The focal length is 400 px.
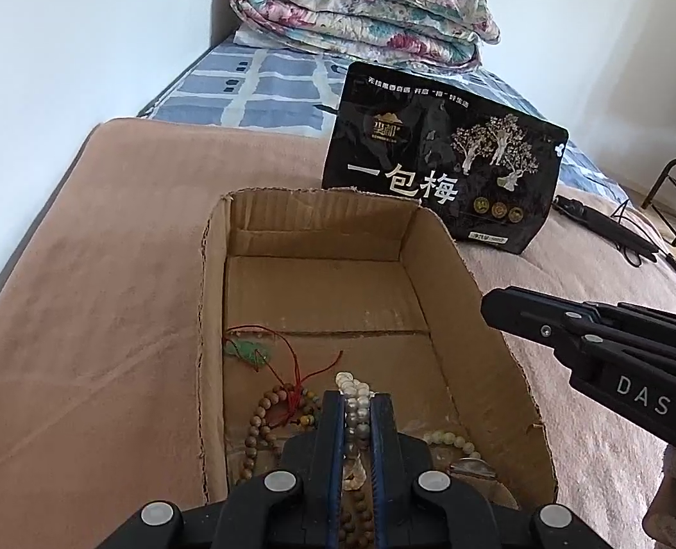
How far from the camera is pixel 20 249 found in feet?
0.911

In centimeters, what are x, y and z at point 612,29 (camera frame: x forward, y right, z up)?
(121.1, 121.8, 115.5)

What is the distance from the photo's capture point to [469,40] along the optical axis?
3.051 ft

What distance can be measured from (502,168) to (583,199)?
33.4 cm

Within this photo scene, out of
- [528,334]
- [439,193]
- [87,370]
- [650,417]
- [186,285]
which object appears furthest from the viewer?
[439,193]

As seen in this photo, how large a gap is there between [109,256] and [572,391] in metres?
0.405

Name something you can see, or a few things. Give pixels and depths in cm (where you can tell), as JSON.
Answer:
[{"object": "black snack bag", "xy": [442, 182], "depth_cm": 36.7}, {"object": "folded floral quilt", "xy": [359, 22], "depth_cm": 90.1}, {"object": "open cardboard box", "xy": [215, 310]}, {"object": "pearl necklace", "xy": [356, 393]}]

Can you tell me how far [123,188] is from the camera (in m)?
0.356

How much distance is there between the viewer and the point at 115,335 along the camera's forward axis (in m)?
0.241

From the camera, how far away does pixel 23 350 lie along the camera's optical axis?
211mm

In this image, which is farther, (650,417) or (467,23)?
(467,23)

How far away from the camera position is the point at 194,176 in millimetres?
392

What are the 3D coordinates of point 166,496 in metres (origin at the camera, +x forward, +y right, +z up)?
(0.177, -0.096, -0.119)

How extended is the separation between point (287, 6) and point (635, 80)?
1.700 meters

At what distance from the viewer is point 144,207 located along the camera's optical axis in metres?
0.341

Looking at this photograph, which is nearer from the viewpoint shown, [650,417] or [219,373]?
[650,417]

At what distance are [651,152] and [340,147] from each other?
227.2cm

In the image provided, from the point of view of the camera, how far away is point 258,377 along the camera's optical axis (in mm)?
241
